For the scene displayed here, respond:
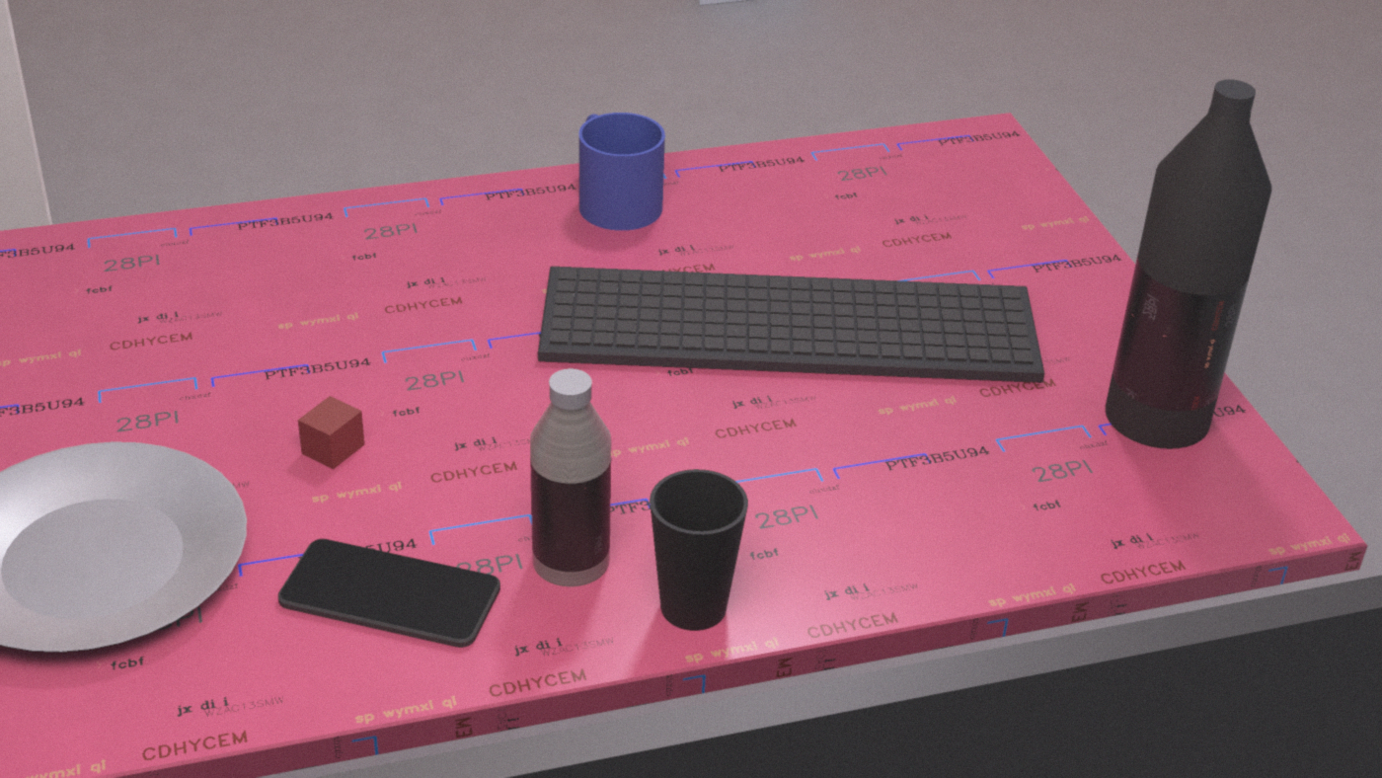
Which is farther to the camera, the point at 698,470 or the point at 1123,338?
the point at 1123,338

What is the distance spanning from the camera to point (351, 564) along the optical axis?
1415 mm

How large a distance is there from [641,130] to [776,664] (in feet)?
2.089

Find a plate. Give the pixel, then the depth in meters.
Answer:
[111,543], 1.429 meters

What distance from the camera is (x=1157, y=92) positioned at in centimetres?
398.0

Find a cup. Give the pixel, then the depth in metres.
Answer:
[696,555], 1.327 metres

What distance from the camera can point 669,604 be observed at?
54.13 inches

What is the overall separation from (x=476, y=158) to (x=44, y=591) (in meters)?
2.362

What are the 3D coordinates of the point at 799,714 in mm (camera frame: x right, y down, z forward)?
(48, 144, 845)

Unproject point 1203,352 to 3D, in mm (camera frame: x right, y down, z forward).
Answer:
(407, -29, 1511)

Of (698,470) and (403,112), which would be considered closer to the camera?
(698,470)

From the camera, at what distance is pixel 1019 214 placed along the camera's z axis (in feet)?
6.062

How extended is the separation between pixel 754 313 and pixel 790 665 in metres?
0.395

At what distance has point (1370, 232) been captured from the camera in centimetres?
357.7

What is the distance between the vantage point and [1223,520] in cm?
150.1

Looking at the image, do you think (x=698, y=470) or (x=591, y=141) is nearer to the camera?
(x=698, y=470)

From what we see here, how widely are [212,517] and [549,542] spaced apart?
26.4 cm

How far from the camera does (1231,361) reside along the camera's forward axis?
3.236 m

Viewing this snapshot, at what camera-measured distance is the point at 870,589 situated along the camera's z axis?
4.675ft
